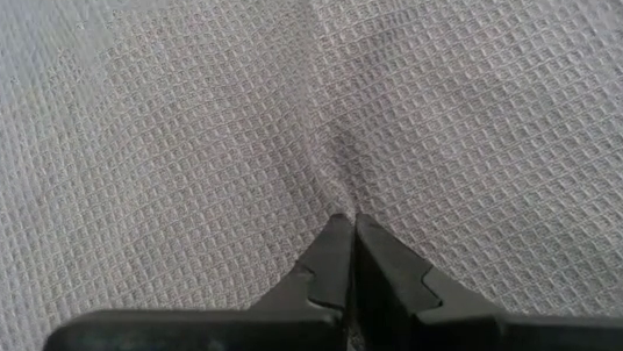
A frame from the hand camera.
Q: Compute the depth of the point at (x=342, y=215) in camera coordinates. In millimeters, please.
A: Approximately 105 mm.
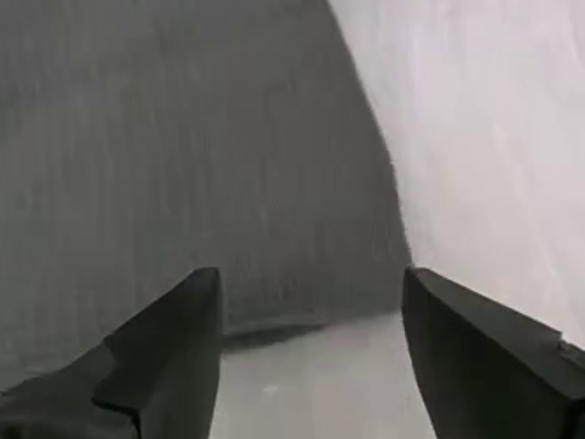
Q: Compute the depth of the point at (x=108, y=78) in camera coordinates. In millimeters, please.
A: Approximately 150 mm.
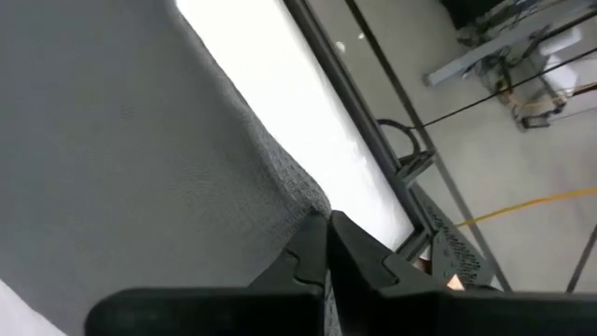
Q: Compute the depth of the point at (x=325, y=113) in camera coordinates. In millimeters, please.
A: Approximately 372 mm.
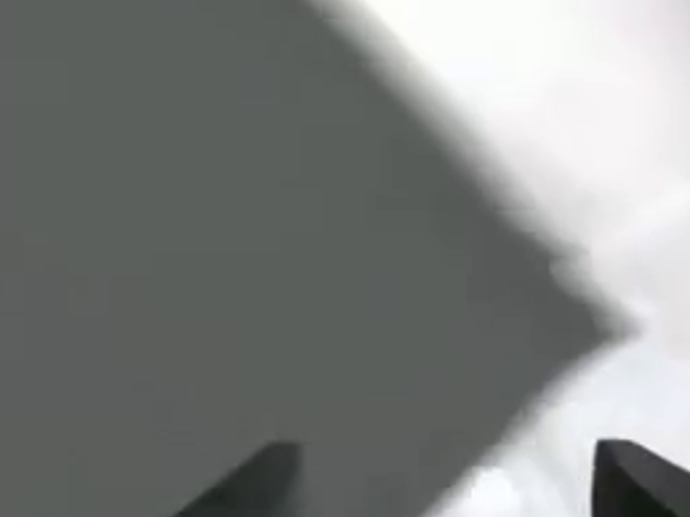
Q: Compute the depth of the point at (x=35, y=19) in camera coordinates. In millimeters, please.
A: Approximately 219 mm.
